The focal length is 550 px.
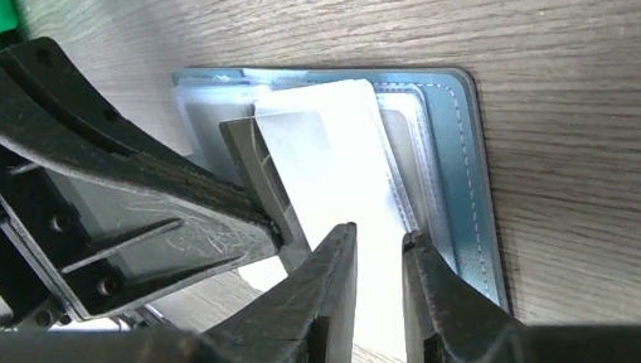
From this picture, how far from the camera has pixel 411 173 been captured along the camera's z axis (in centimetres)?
13.9

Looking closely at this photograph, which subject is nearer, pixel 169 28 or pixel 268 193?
pixel 268 193

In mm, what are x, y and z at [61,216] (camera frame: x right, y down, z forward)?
(-90, 12, 204)

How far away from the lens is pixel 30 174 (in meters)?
0.201

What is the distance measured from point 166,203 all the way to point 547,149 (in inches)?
5.12

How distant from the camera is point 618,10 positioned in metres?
0.086

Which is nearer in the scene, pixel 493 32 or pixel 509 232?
pixel 493 32

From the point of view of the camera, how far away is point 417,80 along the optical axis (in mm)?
128

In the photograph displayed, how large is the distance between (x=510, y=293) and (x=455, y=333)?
0.071 m

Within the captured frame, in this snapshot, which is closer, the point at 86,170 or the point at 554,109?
the point at 554,109

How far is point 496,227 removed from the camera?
0.132 metres

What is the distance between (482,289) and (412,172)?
0.120ft

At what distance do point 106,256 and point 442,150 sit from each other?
0.131m

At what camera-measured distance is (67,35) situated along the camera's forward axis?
1.174ft

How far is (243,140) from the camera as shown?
0.624 feet

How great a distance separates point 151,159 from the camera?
8.14 inches

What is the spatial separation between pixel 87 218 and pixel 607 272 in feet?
0.570

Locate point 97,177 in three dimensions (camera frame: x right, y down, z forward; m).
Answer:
(-0.073, -0.002, 0.190)

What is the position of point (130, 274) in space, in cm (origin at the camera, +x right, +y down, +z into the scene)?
(-7.1, 3.5, 21.6)

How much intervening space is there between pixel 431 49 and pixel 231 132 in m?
0.091

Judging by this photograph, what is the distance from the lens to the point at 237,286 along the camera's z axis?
0.321 meters

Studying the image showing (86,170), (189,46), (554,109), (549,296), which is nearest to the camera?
(554,109)

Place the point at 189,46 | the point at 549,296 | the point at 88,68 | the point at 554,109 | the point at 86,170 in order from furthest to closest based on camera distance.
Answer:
the point at 88,68 → the point at 189,46 → the point at 86,170 → the point at 549,296 → the point at 554,109
